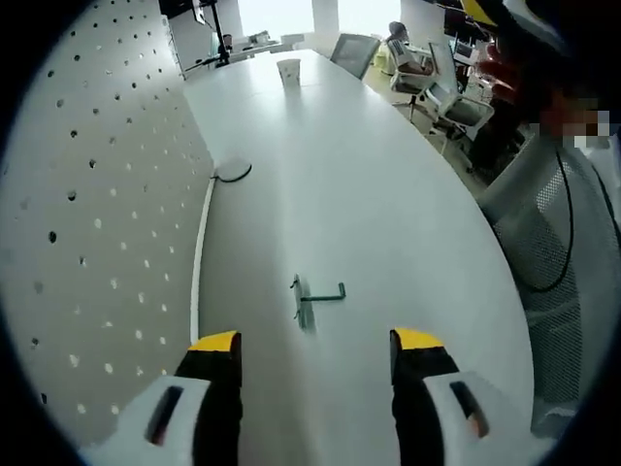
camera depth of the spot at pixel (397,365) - 3.0in
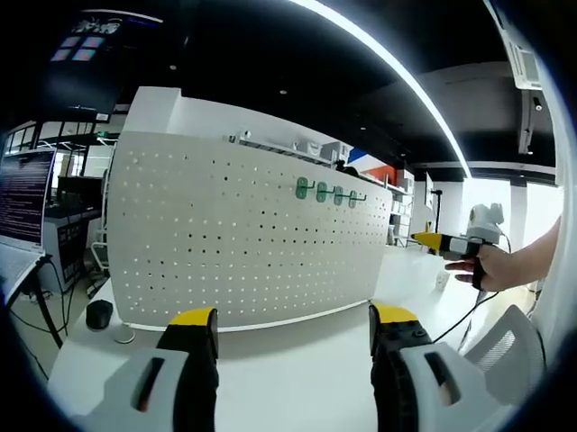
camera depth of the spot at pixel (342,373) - 9.7in
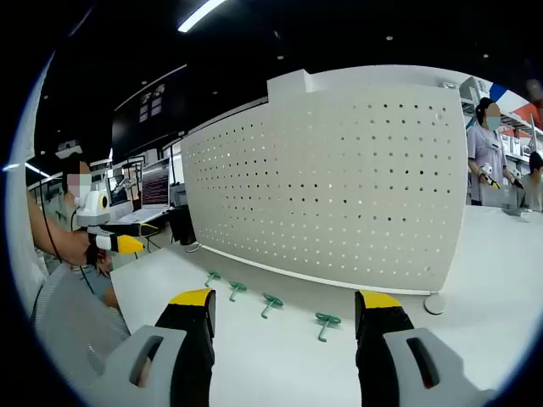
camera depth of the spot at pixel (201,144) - 17.3in
